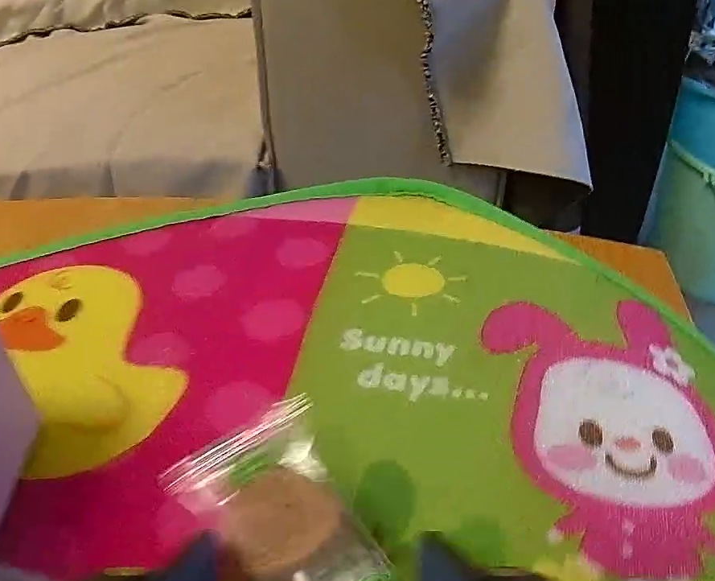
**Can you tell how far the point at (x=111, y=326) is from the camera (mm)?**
around 233 mm

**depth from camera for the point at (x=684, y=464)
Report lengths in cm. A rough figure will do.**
around 17 cm

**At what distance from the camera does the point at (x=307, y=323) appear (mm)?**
around 227 mm

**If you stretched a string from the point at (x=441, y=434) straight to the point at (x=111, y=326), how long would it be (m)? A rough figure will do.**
around 0.14 m

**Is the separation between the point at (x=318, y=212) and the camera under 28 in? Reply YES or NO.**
YES

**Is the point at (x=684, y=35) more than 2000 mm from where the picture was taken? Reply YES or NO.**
NO

